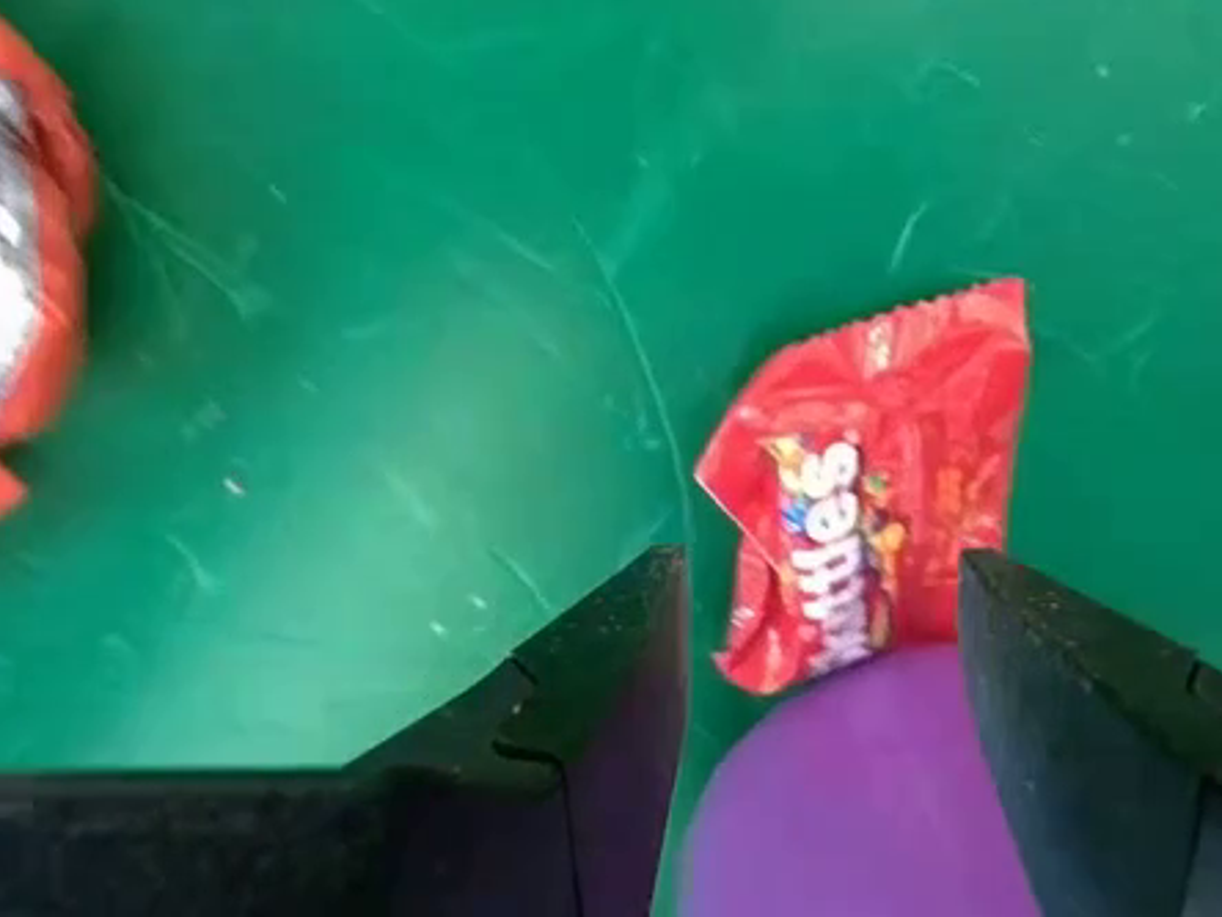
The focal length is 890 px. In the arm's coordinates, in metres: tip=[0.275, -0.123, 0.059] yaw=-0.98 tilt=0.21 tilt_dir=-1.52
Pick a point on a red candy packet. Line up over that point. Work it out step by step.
Red candy packet: at (857, 461)
Where the gripper would land: (749, 408)
Offset right in the picture ≈ 0.019 m
Offset up in the picture ≈ -0.011 m
Picture right, in the arm's axes = (cos(yaw), sin(yaw)) = (cos(-0.98), sin(-0.98)) = (0.557, -0.830)
Picture up, in the arm's axes = (-sin(yaw), cos(yaw)) = (0.830, 0.557)
Move = offset right × picture right + offset up × picture up = 0.019 × (0.557, -0.830) + (-0.011) × (0.830, 0.557) = (0.001, -0.022) m
Target = tip + move = (0.275, -0.123) + (0.001, -0.022) = (0.276, -0.145) m
Length of the move = √(0.001² + (-0.022)²) = 0.022 m
Already lined up (within 0.02 m)? 0.022 ≥ 0.02, so no
